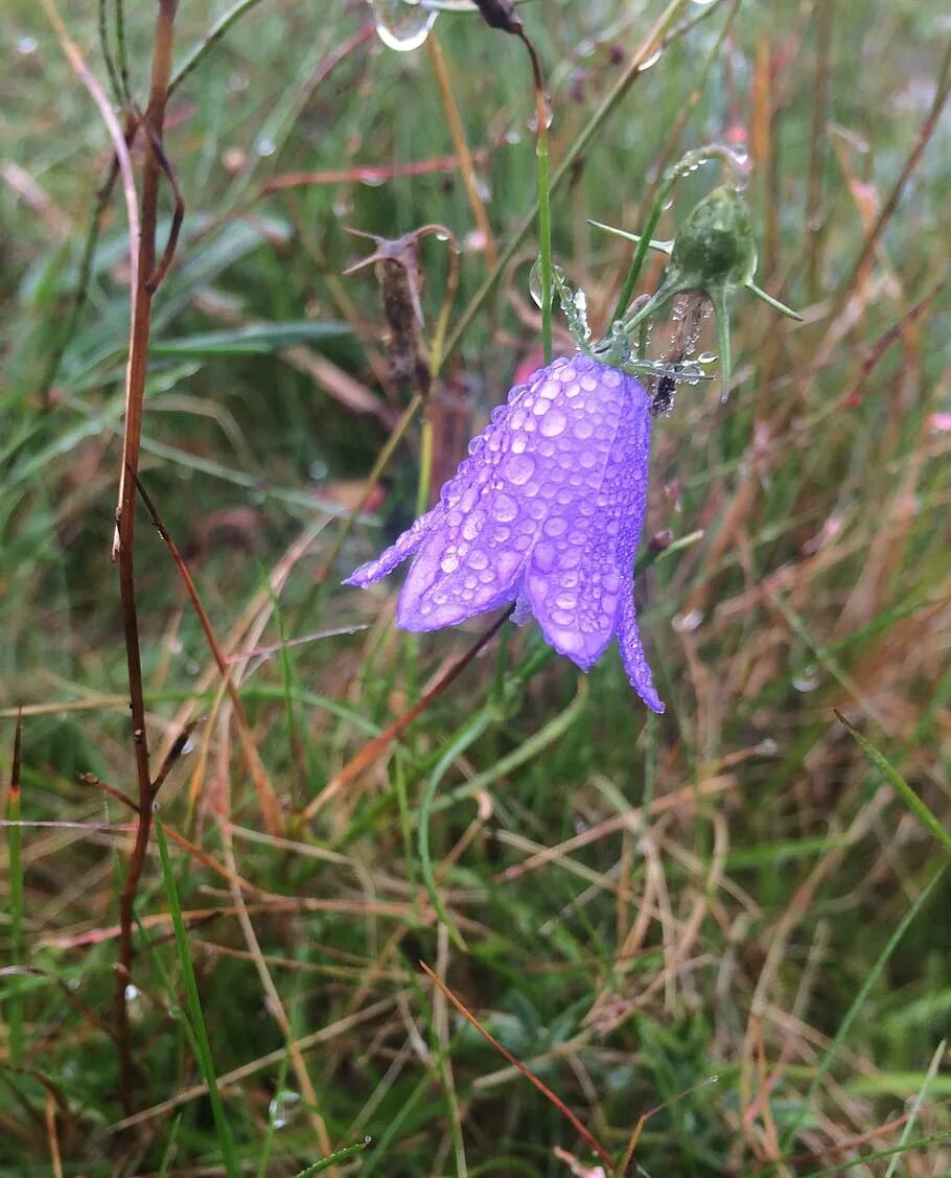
How big is the depth gap between point column 578, row 767 and the seed pod located at column 714, row 244? Reply in plain English.
Compared with the seed pod located at column 714, row 244, point column 578, row 767 is farther from the lens by 0.049 m.

Which is at less depth: point column 544, row 932 or the flower stem located at column 543, row 201? Reply in plain English.
Checking point column 544, row 932 against the flower stem located at column 543, row 201, the one with less depth is the flower stem located at column 543, row 201.

At what distance from the camera does the flower petal located at column 589, row 513 appear? Reply in plain English.
The camera's distance to the flower petal located at column 589, row 513 comes out to 0.108 m.

Does point column 539, row 582 appear closer to the camera than point column 530, row 936 in this picture?
yes

